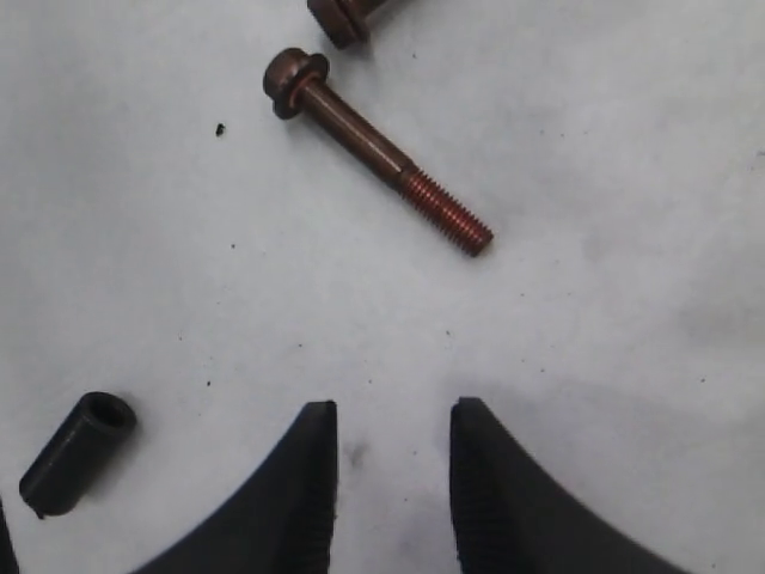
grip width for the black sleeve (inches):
0.7
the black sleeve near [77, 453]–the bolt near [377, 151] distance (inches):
4.8
